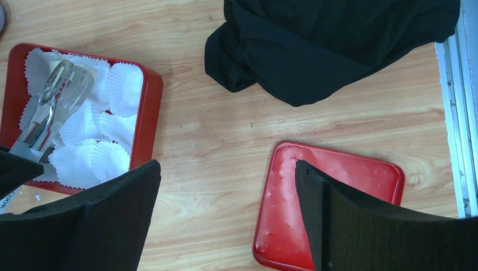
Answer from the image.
Sorting the image centre and the red box at pixel (15, 98) by x ascending, which comes first, the object or the centre?
=> The object.
Would the red box at pixel (15, 98) sit on the right once the photo is rotated through 180 degrees?
=> Yes.
